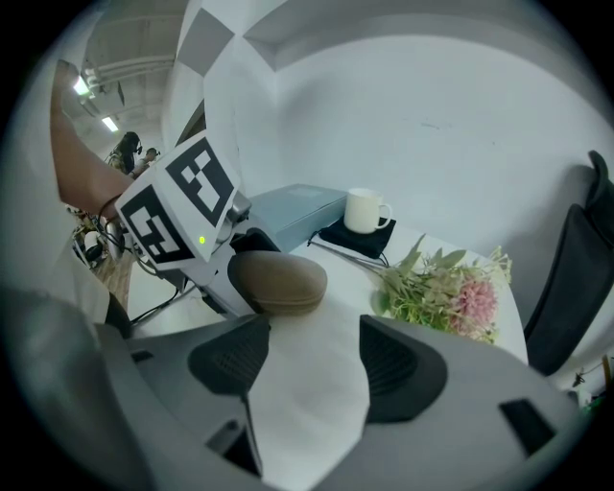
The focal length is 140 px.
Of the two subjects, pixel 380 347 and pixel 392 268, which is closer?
pixel 380 347

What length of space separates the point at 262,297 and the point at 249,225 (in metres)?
0.094

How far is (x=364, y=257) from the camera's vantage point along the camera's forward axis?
278 mm

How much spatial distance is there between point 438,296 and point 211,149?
256mm

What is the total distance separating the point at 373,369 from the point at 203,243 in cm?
13.6

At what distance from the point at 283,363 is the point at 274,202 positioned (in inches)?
13.77

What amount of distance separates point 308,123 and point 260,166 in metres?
0.264

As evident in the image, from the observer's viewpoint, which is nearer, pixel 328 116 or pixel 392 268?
pixel 392 268

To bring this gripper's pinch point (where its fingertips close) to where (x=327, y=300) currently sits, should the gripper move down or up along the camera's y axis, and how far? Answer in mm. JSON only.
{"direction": "down", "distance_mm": 31}

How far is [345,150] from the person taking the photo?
1.370ft

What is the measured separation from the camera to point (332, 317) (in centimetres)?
17.9

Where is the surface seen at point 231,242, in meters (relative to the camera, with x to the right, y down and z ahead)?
(-0.098, -0.001, 0.164)

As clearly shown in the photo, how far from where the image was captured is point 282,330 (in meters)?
0.166

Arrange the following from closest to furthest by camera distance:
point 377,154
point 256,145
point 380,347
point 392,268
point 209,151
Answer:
point 380,347 → point 209,151 → point 392,268 → point 377,154 → point 256,145

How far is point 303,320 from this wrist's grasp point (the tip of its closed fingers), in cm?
8.6

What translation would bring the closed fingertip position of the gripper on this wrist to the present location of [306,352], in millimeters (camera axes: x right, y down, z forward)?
(2, 73, 36)

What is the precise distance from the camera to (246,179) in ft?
1.758

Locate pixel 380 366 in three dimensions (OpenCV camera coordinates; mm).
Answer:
(40, 72, 64)

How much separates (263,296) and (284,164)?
0.618m

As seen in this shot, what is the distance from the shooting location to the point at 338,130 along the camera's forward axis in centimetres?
40.1

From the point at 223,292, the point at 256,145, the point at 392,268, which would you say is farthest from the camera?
the point at 256,145

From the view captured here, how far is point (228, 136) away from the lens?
0.471 m

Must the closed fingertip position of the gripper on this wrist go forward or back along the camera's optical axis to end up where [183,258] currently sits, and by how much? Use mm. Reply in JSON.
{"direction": "back", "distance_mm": 25}

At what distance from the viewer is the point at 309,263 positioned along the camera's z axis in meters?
0.180

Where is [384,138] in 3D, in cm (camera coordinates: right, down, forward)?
(21.0, -30.2, 33.4)

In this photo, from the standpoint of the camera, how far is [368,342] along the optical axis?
0.079 meters
